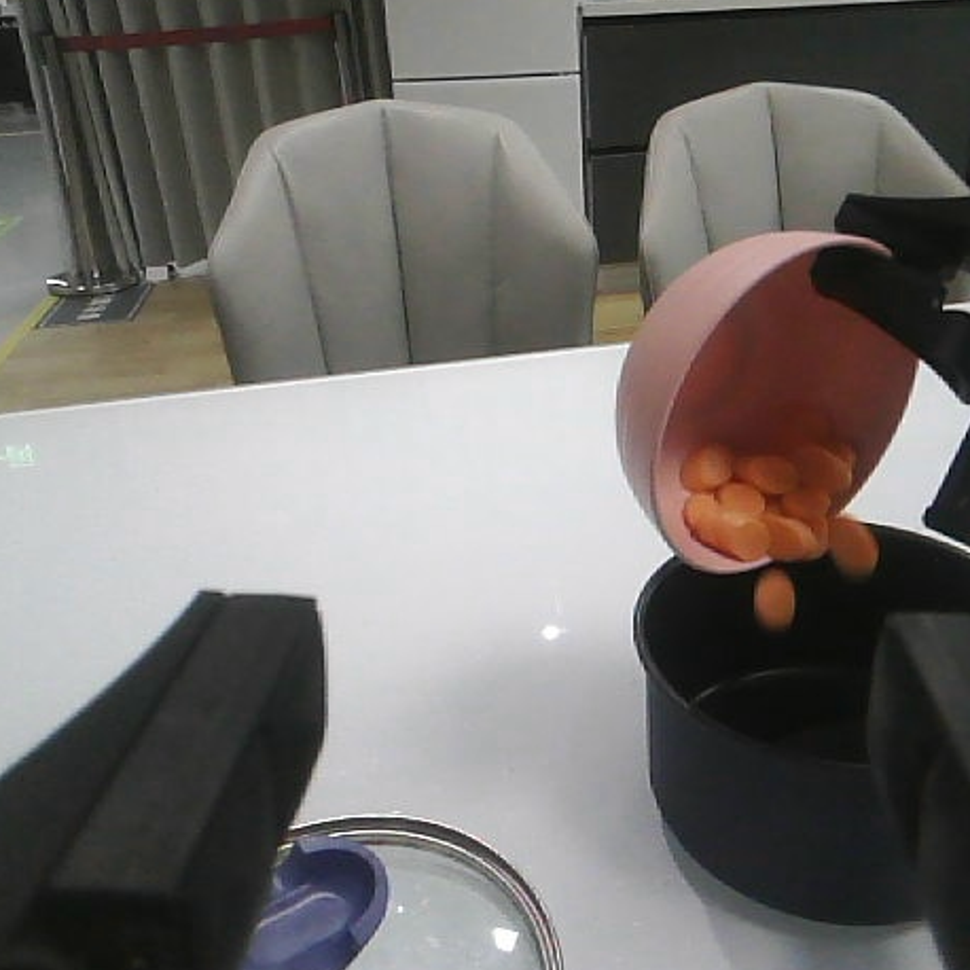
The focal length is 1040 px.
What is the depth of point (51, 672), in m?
0.558
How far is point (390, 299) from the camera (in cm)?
140.9
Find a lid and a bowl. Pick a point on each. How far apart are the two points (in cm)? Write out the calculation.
Lid: pixel (460, 920), depth: about 40.8 cm
Bowl: pixel (765, 793), depth: about 37.3 cm
Gap across the image: about 12.9 cm
Depth gap = 40.8 - 37.3 = 3.5 cm
Straight-line distance = sqrt(gap across the image^2 + depth gap^2) = sqrt(12.9^2 + 3.5^2) = 13.4 cm
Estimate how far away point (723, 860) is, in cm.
41.0
